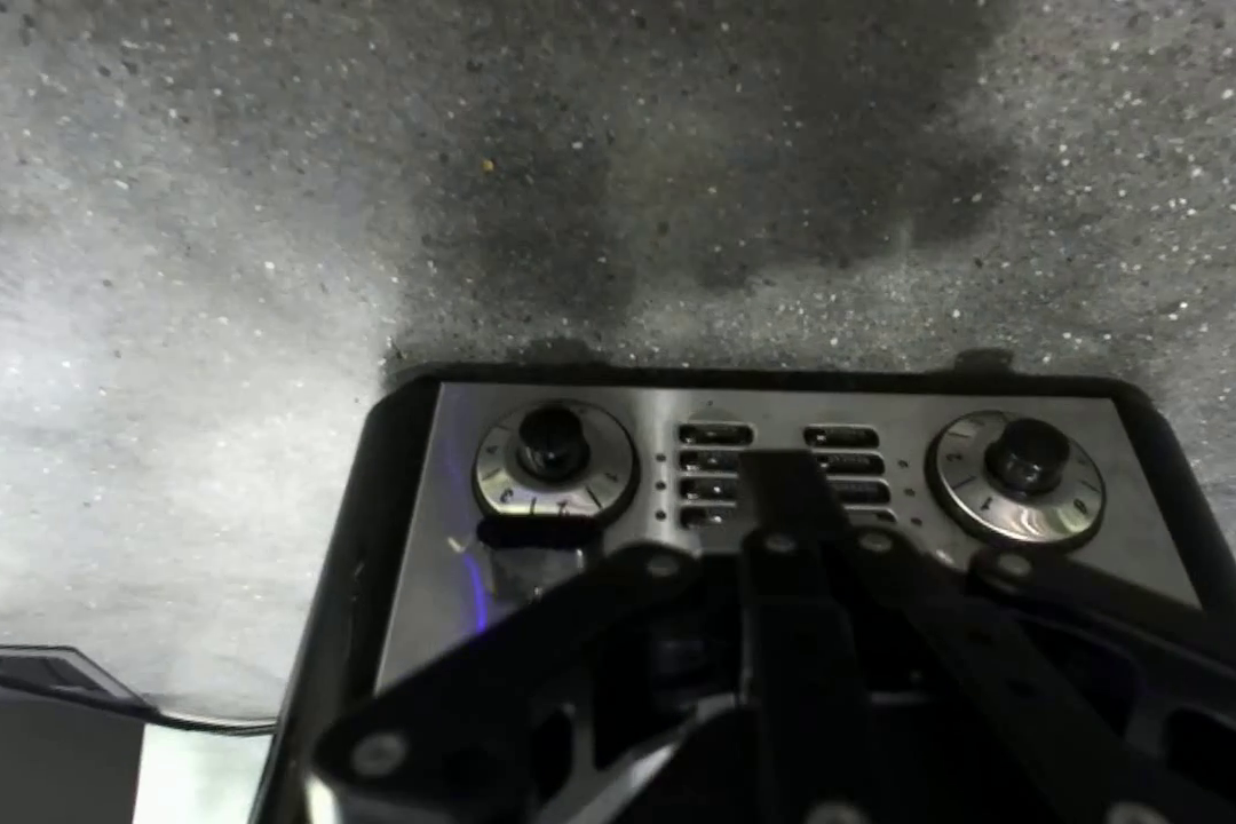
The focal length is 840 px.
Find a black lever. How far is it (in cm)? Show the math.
Pixel: (540, 533)
Edge pixels: (477, 531), (601, 534)
Size in the image = √((601 − 477)² + (534 − 531)²) = 124 px
Physical size ≈ 3.5 cm
Depth = focal length × physical size ÷ size in the image = 840 × 3.5 ÷ 124 = 23.7 cm
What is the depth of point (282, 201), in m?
0.240
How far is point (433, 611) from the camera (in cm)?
22.3
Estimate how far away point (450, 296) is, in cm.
26.9
